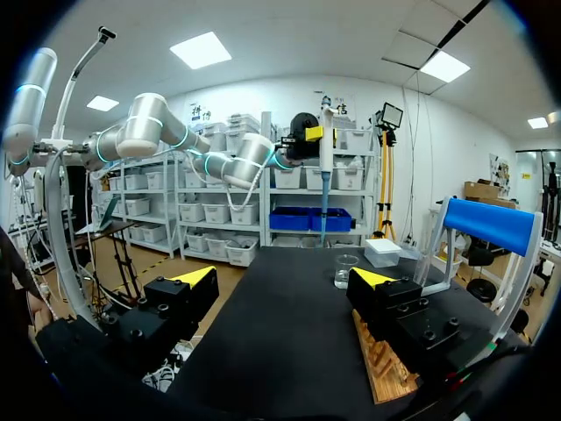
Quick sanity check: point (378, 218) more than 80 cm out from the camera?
yes

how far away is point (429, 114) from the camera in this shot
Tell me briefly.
Its depth is about 204 cm.

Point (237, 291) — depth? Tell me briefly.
45 cm.

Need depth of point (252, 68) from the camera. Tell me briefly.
It's 205 cm away.

